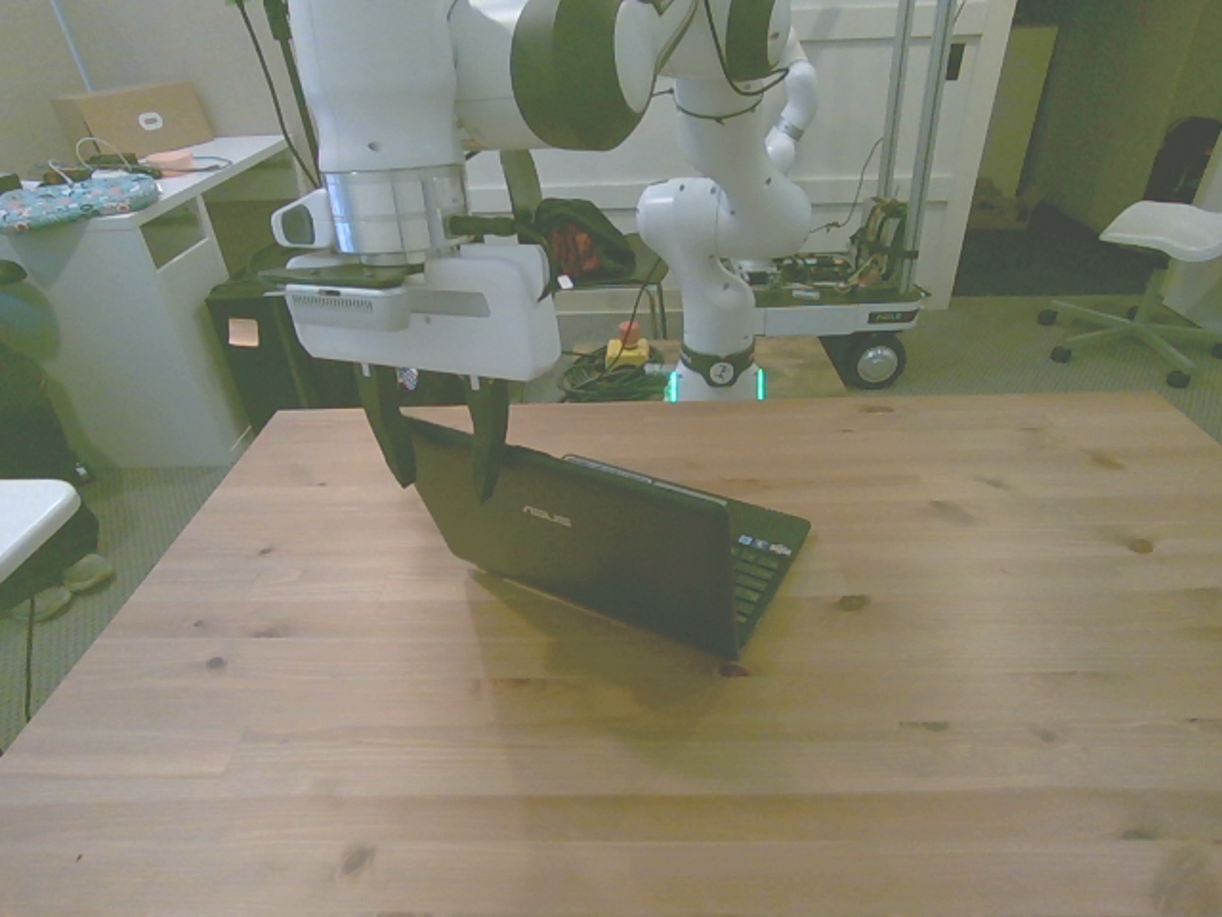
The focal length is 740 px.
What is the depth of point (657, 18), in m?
0.478
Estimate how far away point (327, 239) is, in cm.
44.6
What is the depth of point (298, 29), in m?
0.393
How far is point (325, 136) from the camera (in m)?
0.417
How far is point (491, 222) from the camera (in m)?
0.433
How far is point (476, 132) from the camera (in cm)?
47.9
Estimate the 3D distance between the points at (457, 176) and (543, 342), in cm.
11.0
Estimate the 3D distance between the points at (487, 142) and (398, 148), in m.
0.093
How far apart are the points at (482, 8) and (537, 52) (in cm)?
5.4
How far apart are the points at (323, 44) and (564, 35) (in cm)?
12.7
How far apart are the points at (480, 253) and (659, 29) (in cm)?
19.9
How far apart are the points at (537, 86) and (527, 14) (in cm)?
3.8
